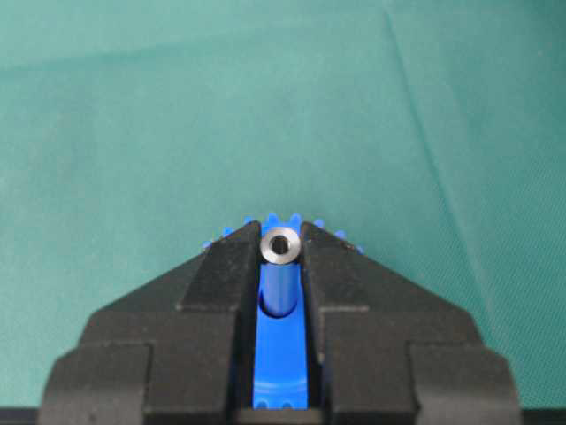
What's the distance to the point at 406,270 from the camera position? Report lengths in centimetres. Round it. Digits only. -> 25
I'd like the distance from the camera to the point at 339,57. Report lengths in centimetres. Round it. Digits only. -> 30
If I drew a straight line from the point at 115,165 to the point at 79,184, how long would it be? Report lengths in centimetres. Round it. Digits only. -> 2
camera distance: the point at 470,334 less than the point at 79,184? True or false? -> True.
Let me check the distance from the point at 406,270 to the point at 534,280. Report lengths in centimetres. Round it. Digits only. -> 5
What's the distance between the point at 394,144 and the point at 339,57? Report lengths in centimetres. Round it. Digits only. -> 6
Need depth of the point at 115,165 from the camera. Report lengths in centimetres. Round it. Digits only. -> 28
